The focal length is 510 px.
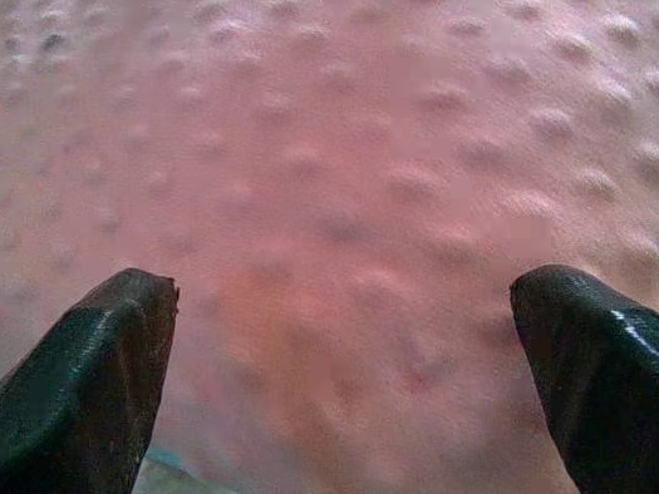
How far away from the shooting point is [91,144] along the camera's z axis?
165 millimetres

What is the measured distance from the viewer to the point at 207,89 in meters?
0.154

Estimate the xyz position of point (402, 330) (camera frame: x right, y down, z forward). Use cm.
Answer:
(1.6, 1.8, 11.2)

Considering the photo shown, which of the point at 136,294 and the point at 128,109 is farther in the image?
the point at 128,109

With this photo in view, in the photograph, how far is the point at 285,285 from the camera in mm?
122

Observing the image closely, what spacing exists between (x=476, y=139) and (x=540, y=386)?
0.204ft

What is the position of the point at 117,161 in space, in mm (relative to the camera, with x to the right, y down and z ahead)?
(-66, -27, 157)

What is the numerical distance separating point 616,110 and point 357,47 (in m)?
0.069

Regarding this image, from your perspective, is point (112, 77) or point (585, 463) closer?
point (585, 463)

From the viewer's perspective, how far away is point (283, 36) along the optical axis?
6.03 inches

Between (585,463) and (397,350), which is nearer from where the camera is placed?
(585,463)

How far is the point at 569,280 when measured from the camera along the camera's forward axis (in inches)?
3.46

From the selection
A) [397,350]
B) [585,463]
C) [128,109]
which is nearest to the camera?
[585,463]

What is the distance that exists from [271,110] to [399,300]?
66 millimetres

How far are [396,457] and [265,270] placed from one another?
5.2 cm

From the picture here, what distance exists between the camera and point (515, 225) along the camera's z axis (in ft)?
0.386

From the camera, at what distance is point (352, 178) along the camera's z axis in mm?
128

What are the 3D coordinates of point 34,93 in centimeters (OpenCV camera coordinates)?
(-10.9, -5.7, 18.7)

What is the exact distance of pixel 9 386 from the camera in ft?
0.199

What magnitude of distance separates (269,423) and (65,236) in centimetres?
8.6

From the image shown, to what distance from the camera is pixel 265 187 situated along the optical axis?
0.134 m

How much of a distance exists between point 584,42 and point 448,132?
0.145 ft

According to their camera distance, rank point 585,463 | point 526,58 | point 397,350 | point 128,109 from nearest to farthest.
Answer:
1. point 585,463
2. point 397,350
3. point 526,58
4. point 128,109
